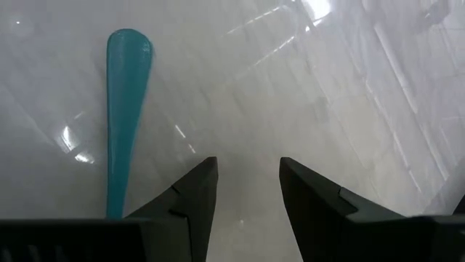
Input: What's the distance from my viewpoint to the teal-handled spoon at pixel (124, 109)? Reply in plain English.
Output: The teal-handled spoon at pixel (124, 109) has a depth from the camera of 9.9cm.
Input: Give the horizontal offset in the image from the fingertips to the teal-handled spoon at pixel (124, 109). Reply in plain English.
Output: With respect to the gripper tips, the lateral displacement of the teal-handled spoon at pixel (124, 109) is 5.5cm to the left.
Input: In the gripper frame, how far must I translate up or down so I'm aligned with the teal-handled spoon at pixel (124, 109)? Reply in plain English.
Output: For the arm to point straight at the teal-handled spoon at pixel (124, 109), its up/down shift in the gripper's own frame is 2.9cm up.
